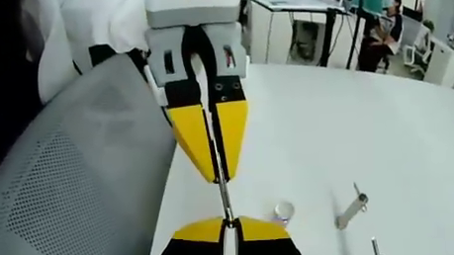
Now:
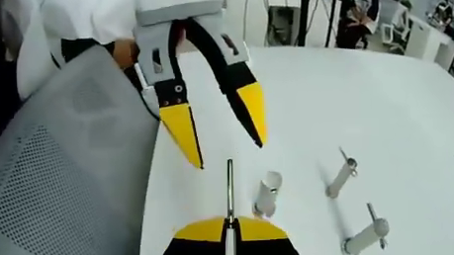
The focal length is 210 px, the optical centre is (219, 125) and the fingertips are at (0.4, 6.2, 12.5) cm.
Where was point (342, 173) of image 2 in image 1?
[353, 207]
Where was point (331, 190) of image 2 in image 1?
[340, 221]
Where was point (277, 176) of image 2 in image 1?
[289, 206]
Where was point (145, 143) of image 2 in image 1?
[163, 155]
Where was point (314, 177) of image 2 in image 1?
[325, 204]
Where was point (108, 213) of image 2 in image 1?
[120, 219]
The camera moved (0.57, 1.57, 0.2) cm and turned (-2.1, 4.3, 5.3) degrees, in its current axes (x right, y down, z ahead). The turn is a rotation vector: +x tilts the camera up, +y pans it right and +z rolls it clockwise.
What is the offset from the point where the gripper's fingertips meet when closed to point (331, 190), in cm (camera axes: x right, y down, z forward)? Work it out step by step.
In image 1: (340, 221)
Lens distortion: too large to triangulate
Depth: about 21.7 cm
Right of the camera: about 13.4 cm
Down from the camera: about 7.7 cm
Offset = (right, down, depth) - fingertips = (13.4, 7.7, 21.7) - (0.4, 6.2, 12.5) = (13.0, 1.5, 9.2) cm
Is that point where the fingertips would close? no
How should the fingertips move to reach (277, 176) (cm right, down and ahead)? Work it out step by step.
In image 1: (289, 206)
Lens distortion: too large to triangulate
Depth: about 18.0 cm
Right of the camera: about 5.2 cm
Down from the camera: about 4.6 cm
Offset = (right, down, depth) - fingertips = (5.2, 4.6, 18.0) - (0.4, 6.2, 12.5) = (4.8, -1.6, 5.5) cm
Is that point where the fingertips would close? no
